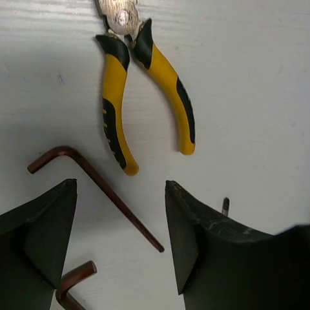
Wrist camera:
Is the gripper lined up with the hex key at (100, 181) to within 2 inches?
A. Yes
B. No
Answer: A.
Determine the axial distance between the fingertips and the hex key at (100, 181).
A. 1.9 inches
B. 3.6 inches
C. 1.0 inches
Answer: C.
